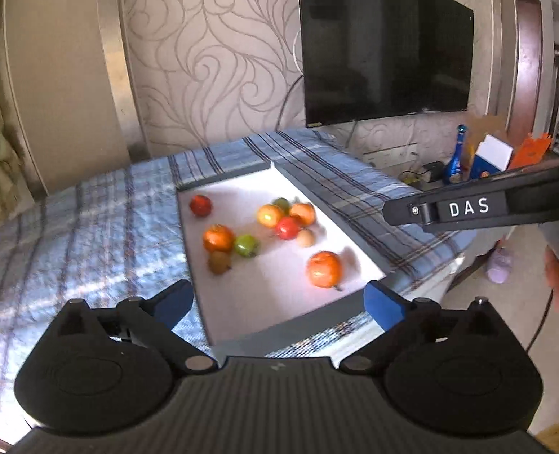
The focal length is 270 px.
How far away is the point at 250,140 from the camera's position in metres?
0.630

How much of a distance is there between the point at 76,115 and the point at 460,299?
1739mm

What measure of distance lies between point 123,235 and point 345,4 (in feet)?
2.624

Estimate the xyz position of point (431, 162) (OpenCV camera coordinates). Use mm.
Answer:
(765, -319, 1173)

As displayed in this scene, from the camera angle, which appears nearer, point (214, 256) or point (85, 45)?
point (214, 256)

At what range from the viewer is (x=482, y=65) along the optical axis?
985 mm

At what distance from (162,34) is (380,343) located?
0.762m

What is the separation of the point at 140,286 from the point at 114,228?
0.547 feet

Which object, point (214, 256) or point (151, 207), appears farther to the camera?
point (151, 207)

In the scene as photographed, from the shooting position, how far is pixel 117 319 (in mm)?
78

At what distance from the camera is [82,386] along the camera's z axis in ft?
0.138

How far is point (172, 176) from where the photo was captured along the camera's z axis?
1.752 ft

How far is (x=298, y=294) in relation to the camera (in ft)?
0.888

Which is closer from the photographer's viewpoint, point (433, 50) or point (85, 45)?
point (85, 45)

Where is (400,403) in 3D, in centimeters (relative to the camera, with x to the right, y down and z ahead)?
(2.6, 3.8, 4.4)

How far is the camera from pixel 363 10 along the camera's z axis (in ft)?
1.902

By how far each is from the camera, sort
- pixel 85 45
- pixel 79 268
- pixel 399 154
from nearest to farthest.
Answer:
1. pixel 79 268
2. pixel 85 45
3. pixel 399 154

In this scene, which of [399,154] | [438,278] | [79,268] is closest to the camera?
[438,278]

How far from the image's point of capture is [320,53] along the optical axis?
2.060 feet

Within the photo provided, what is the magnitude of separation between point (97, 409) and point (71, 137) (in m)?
0.737

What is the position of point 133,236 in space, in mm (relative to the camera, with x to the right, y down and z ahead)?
(-228, 17, 378)

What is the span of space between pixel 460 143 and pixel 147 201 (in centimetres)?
123.5

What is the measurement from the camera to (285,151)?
1.896ft
